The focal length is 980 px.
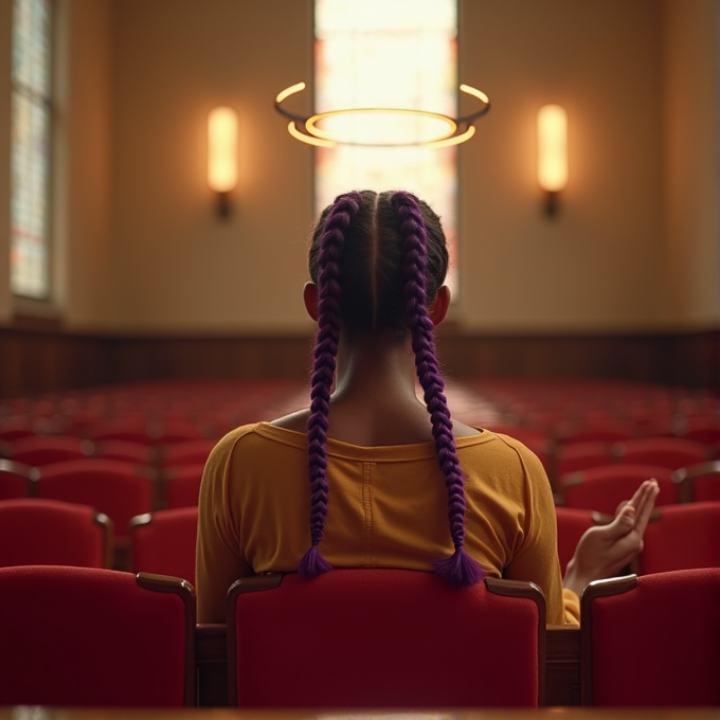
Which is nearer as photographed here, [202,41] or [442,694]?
[442,694]

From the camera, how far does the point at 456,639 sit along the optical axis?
1.42 meters

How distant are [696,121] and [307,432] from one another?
46.0 feet

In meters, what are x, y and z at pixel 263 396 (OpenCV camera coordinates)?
(-0.96, 0.36, 9.73)

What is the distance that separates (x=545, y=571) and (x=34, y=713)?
3.61 ft

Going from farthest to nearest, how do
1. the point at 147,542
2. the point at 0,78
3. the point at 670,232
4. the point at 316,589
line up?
the point at 670,232, the point at 0,78, the point at 147,542, the point at 316,589

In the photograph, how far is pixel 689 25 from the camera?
562 inches

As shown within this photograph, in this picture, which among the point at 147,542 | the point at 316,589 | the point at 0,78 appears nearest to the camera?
the point at 316,589

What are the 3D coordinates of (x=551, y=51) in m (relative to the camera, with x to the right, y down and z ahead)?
(3.11, -5.02, 15.93)

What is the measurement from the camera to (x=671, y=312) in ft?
52.0

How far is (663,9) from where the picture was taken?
51.8 ft

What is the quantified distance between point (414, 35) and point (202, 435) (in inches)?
464

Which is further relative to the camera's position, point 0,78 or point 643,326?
point 643,326

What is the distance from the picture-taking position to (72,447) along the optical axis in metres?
4.72

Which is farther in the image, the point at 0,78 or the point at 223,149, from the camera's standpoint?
the point at 223,149

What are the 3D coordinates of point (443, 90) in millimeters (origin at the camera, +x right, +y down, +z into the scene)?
(1360, -4409, 16031)

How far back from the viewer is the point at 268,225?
53.1 feet

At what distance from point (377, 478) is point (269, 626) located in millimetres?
273

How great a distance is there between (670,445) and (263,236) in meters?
12.4

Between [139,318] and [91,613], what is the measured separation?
15.3 metres

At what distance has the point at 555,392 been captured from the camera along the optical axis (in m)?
10.8

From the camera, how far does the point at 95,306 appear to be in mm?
15609

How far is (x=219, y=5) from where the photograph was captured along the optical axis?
1599 centimetres
